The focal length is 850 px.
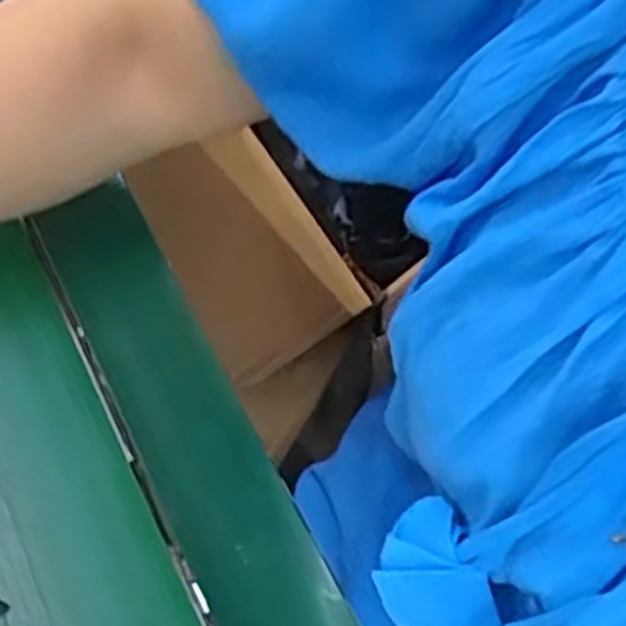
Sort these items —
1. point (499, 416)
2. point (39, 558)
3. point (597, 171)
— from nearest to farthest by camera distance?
point (597, 171), point (499, 416), point (39, 558)

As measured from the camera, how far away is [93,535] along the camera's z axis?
342 mm

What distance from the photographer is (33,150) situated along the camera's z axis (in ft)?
1.242

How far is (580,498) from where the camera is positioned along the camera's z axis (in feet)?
0.745

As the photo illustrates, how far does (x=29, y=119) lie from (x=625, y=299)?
0.261m

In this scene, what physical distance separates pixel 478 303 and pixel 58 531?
19.7 centimetres

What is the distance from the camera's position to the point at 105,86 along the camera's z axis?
1.214 feet

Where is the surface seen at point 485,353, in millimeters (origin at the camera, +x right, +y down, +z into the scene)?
(47, 13, 248)

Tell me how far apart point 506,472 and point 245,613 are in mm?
130

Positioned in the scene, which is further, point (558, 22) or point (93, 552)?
point (93, 552)

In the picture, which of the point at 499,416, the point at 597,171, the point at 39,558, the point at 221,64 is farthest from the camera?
the point at 221,64

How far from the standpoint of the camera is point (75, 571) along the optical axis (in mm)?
334

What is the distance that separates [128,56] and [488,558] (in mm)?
243

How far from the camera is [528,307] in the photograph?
0.772ft

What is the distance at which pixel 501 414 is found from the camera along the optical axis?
24.3 cm

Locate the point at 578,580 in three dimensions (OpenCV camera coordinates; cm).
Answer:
(6.9, 7.1, 22.6)

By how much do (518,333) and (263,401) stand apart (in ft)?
1.291

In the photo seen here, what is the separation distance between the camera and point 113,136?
38.2 cm

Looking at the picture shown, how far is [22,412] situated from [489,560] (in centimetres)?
21.0

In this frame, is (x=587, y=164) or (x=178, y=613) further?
(x=178, y=613)

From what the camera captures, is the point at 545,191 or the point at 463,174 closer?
the point at 545,191

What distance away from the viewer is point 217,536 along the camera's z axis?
0.329 meters

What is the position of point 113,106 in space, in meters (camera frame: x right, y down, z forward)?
(-0.085, -0.084, 0.375)
